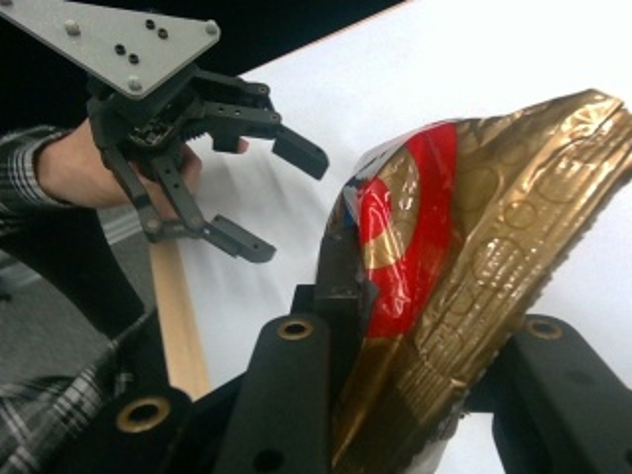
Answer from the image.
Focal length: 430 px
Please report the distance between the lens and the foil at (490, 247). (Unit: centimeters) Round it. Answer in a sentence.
Seen from the camera, the foil at (490, 247) lies at a depth of 7 cm.
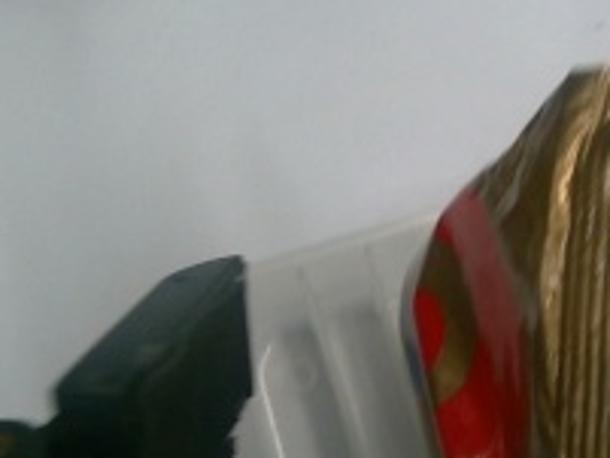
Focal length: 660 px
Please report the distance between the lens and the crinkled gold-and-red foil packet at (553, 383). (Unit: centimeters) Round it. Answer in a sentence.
Seen from the camera, the crinkled gold-and-red foil packet at (553, 383) lies at a depth of 7 cm.
